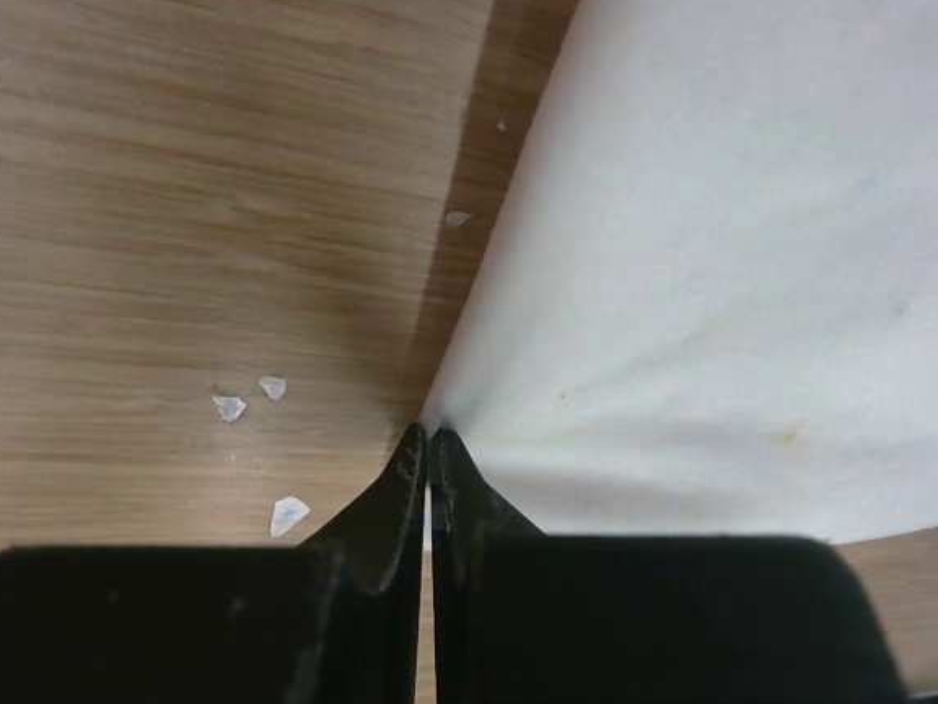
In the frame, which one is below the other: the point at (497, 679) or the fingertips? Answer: the point at (497, 679)
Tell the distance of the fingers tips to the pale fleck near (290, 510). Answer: 4.2 centimetres
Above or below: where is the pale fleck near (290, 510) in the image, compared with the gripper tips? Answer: below
